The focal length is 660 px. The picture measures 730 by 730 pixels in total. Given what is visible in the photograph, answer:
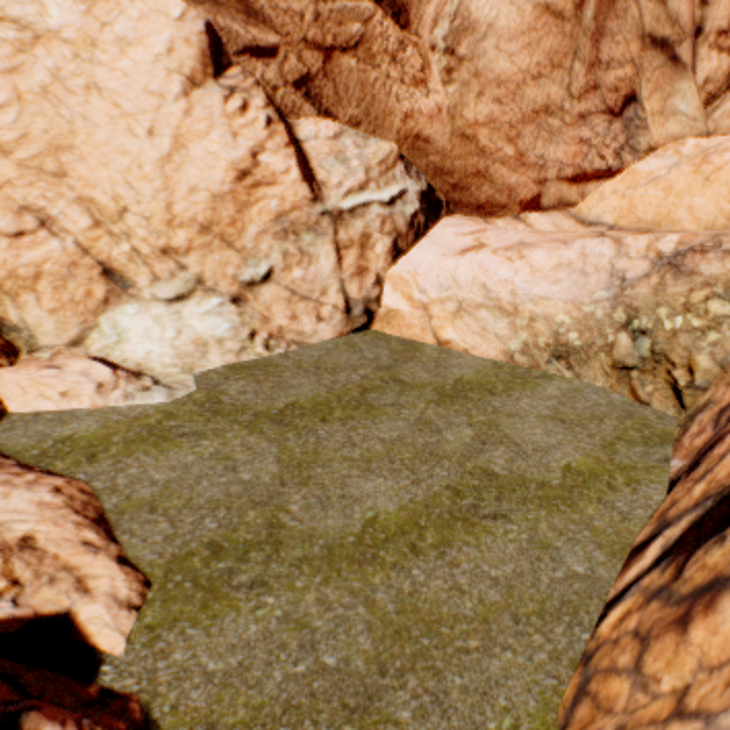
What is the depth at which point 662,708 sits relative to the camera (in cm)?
453

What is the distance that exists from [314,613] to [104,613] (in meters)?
1.89

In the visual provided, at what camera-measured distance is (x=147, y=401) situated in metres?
10.3

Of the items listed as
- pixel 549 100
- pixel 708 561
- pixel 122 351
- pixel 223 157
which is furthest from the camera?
pixel 549 100

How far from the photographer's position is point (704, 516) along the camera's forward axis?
6.34 m

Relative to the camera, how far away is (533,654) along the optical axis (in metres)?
6.28

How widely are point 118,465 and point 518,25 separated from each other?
435 inches

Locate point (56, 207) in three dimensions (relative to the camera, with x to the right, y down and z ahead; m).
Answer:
(-4.96, -2.62, 12.03)

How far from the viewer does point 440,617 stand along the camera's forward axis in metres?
6.68

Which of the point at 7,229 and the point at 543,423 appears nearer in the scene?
the point at 543,423

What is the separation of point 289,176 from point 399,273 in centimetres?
275

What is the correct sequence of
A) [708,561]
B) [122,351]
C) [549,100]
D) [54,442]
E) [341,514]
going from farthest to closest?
[549,100] > [122,351] > [54,442] > [341,514] > [708,561]

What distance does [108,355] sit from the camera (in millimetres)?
11334

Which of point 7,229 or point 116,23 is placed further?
point 116,23

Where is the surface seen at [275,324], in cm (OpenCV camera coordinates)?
(-152, -74, 1248)

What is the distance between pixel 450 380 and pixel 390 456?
9.12 feet

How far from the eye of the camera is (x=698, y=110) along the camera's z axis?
15830mm

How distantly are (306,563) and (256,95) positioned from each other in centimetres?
970

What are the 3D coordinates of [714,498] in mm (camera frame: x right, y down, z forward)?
(3723, 1414, 6478)

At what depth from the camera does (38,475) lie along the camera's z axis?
27.5 ft

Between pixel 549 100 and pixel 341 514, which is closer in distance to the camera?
pixel 341 514

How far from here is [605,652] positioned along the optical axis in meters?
5.83

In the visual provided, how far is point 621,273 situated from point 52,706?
997 cm
